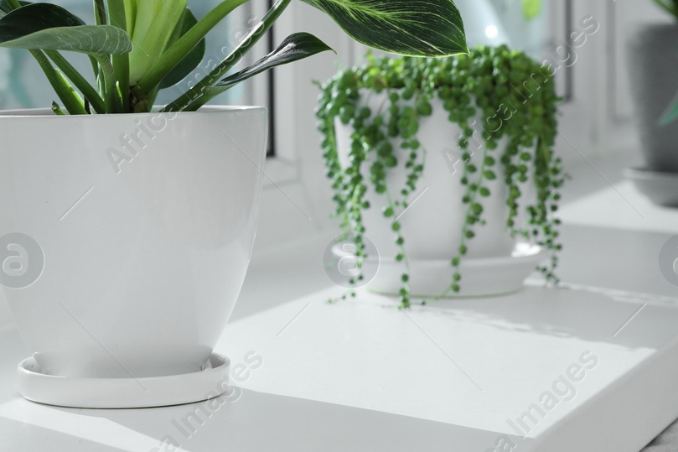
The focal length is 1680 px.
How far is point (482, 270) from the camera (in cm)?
120.2
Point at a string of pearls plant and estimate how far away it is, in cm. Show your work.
Location: (485, 144)
Edges: (324, 136), (555, 152)
Apparent size = √((555 - 324)² + (152 - 136)²) = 232 px
Real size ≈ 16.3 cm
Depth = focal length · real size / apparent size = 1680 · 16.3 / 232 = 118.0 cm
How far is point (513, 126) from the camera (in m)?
1.179
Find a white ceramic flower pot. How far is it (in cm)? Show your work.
Location: (121, 236)
Edges: (96, 404), (137, 115)
Apparent size = √((137 - 96)² + (404 - 115)²) = 292 px
Real size ≈ 16.5 cm
Depth = focal length · real size / apparent size = 1680 · 16.5 / 292 = 94.9 cm
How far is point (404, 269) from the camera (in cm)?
120.4
